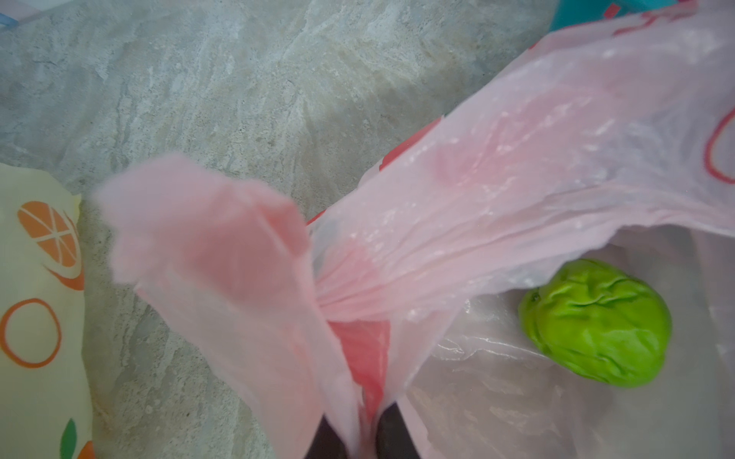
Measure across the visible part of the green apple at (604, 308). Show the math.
Actual size ≈ 6.3 cm
Edge pixels: (573, 371), (623, 271)
Apparent size = √((623 - 573)² + (371 - 271)²) = 112 px
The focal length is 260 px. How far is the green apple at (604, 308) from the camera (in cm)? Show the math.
Distance = focal length × actual size / apparent size = 260 × 6.3 / 112 = 14.6 cm
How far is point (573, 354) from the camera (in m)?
0.152
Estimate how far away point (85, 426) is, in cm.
15.3
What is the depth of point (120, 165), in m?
0.242
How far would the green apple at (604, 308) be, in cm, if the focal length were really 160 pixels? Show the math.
Distance = focal length × actual size / apparent size = 160 × 6.3 / 112 = 9.0 cm
